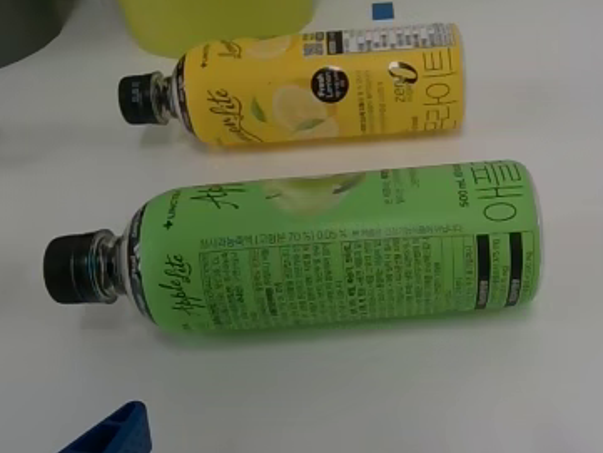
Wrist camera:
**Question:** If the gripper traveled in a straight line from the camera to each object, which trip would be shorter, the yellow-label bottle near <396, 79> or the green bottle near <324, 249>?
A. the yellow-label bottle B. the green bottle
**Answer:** B.

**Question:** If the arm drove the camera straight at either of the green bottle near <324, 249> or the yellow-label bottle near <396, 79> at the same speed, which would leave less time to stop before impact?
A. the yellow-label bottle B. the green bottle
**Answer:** B.

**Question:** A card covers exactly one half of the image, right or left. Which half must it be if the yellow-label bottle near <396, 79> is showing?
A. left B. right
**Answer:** A.

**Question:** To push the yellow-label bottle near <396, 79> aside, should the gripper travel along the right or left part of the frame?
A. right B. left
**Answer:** A.

